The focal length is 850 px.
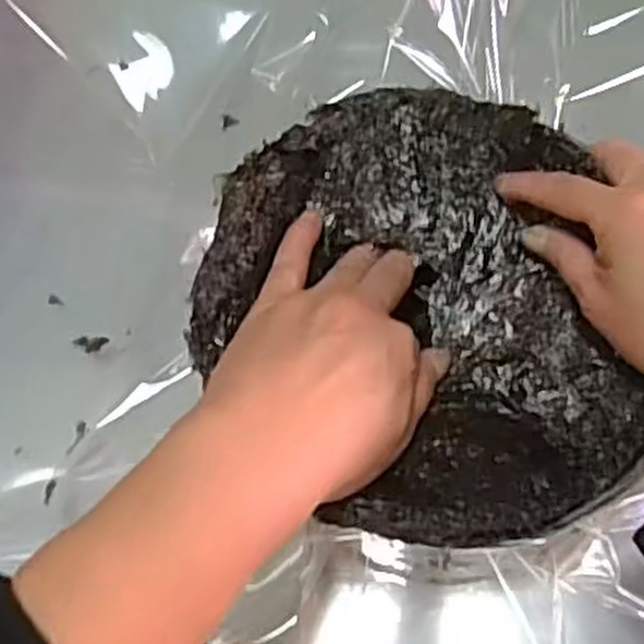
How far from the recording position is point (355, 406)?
0.988 feet

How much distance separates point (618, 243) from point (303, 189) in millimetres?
143

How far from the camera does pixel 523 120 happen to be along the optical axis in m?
0.359

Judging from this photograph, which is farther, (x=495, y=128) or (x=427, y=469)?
(x=495, y=128)

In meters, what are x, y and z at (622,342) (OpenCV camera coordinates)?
(0.114, 0.008, 0.314)

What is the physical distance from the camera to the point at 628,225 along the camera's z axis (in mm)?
305

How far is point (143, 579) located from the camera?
25.5 centimetres

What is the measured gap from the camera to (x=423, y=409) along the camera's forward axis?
334 mm

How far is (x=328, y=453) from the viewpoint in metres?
0.290

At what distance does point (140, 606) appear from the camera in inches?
9.97

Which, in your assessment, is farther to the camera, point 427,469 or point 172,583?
point 427,469

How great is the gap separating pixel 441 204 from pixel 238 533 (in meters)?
0.172

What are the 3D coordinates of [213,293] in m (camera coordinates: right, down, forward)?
(-0.042, -0.012, 0.346)

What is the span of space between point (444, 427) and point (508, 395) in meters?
0.033

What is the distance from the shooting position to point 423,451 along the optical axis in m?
0.336

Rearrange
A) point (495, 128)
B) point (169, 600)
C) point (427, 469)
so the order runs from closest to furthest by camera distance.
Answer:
point (169, 600)
point (427, 469)
point (495, 128)

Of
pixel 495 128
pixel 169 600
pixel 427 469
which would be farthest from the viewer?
pixel 495 128

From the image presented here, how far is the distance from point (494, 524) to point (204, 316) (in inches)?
5.31

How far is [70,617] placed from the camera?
25.0 cm

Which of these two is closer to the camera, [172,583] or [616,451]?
[172,583]

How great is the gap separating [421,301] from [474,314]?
0.024m

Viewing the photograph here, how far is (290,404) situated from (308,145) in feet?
0.447

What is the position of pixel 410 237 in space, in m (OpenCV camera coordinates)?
(0.040, -0.038, 0.369)
